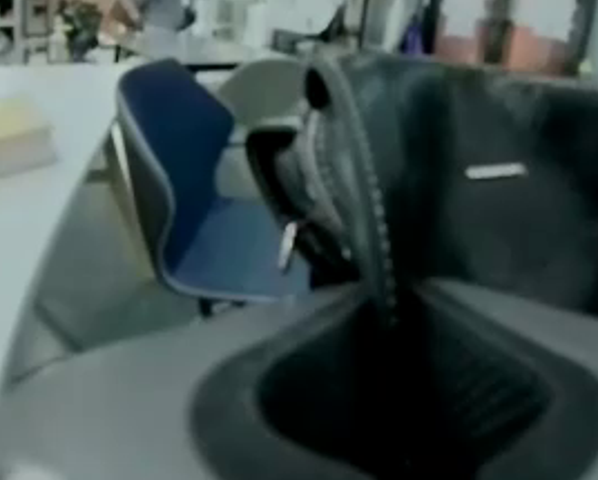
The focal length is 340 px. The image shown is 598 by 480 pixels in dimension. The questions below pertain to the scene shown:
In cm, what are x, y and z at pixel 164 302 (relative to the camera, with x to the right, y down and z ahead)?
(-53.4, 26.1, 142.2)

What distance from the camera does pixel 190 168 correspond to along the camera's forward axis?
0.762 metres

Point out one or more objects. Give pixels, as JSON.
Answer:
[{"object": "bag", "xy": [489, 181]}]

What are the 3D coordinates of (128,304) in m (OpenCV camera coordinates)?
(-0.670, 0.278, 1.391)

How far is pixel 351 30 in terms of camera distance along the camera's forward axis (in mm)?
3282

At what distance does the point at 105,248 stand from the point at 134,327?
0.463 m

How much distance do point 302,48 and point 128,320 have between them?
325.1 centimetres

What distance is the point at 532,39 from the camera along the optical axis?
2.101 metres

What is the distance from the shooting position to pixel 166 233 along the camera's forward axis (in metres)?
0.600

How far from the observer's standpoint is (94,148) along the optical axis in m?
0.497

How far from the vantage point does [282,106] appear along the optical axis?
1231 mm

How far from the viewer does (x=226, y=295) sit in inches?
27.92

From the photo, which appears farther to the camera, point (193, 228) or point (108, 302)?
point (108, 302)

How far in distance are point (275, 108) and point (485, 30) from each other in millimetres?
2571

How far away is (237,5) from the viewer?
13.263ft

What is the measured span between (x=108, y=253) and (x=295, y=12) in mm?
3834
